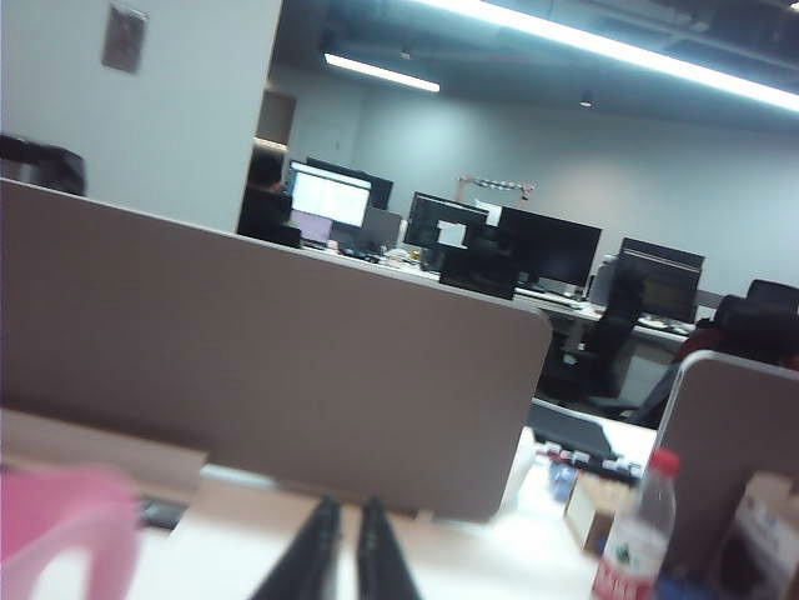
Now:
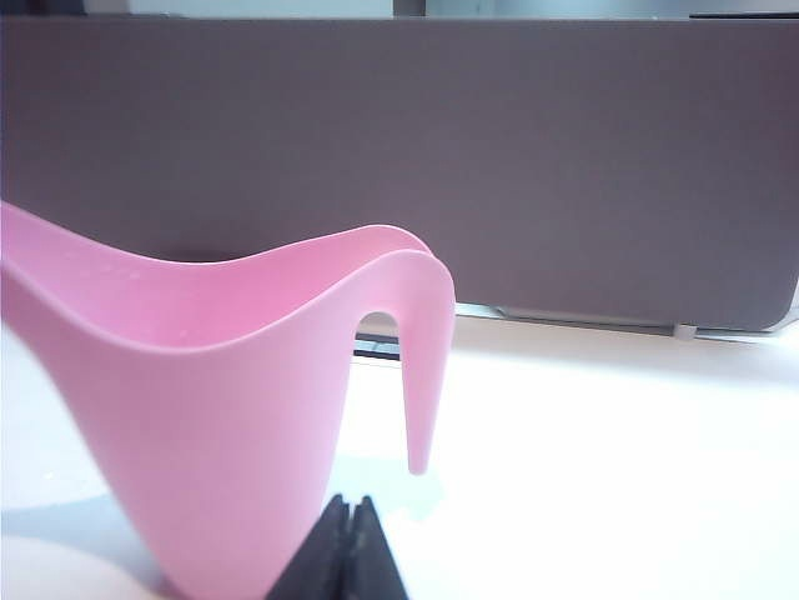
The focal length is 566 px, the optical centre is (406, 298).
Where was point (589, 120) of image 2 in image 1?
[368, 345]
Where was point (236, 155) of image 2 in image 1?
[54, 313]
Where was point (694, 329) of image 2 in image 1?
[432, 515]
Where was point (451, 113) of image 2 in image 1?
[261, 318]
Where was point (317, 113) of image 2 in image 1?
[143, 294]
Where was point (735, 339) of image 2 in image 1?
[462, 526]
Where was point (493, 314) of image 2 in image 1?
[270, 484]
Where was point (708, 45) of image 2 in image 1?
[453, 311]
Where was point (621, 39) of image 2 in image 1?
[395, 294]
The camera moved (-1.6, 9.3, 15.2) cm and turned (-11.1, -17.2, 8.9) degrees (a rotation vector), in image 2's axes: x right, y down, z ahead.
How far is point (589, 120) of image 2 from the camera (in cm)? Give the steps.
Same point in image 1: (368, 345)
Lens distortion: small
Without the rotation = (368, 345) rotated by (11.1, 17.2, -8.9) degrees = (540, 226)
Shift in y = 226 − 120 = 106 px
Pixels from centre = 226 − 298 = -72 px
Depth = (focal length × move down − pixels from centre × move ahead) ÷ shift = (566 × 9.3 − (-72) × 15.2) ÷ 106 = (5263.8 − (-1094.4)) ÷ 106 = 6358.2 ÷ 106 = 60.0 cm
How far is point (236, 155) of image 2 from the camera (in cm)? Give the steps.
Same point in image 1: (54, 313)
Lens distortion: small
Without the rotation = (54, 313) rotated by (11.1, 17.2, -8.9) degrees = (254, 243)
Shift in y = 243 − 155 = 88 px
Pixels from centre = 243 − 298 = -55 px
Depth = (focal length × move down − pixels from centre × move ahead) ÷ shift = (566 × 9.3 − (-55) × 15.2) ÷ 88 = (5263.8 − (-836)) ÷ 88 = 6099.8 ÷ 88 = 69.3 cm
